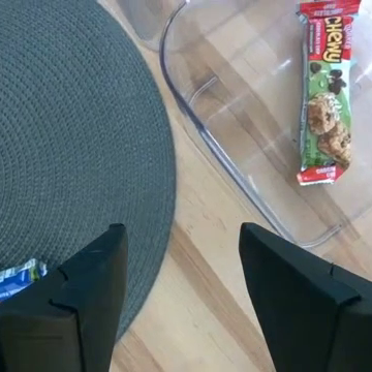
How far ahead of your fingertips is the red-and-green bar @ (324,98), counting only the way the gripper faces (centimetres)? Number only.
Answer: 13.5
which way to nudge the arm for the red-and-green bar @ (324,98), left or right
Answer: right
